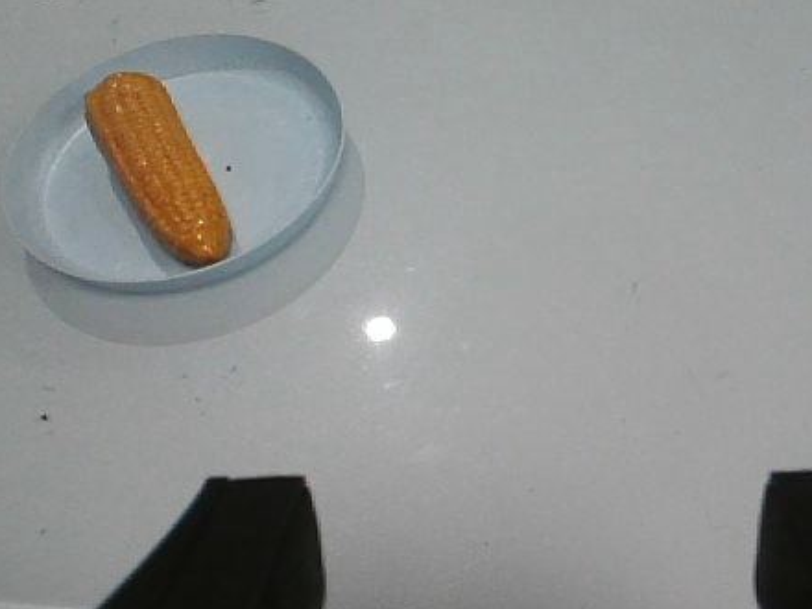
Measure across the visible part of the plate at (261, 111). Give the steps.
Actual span ≈ 18.4 cm
Opposite edges: (8, 220), (340, 109)
Apparent span = √((340 - 8)² + (220 - 109)²) = 350 px
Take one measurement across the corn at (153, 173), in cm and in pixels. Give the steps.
Actual span ≈ 3.9 cm
Opposite edges: (126, 188), (196, 150)
Apparent span = √((196 - 126)² + (188 - 150)²) = 80 px
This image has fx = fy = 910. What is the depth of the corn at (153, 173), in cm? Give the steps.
Depth = focal length · actual span / apparent span = 910 · 3.9 / 80 = 44.4 cm
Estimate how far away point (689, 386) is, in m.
0.423
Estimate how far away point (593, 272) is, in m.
0.462
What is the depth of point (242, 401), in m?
0.429
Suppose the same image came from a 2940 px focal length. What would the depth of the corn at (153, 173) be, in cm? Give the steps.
Depth = focal length · actual span / apparent span = 2940 · 3.9 / 80 = 143.3 cm
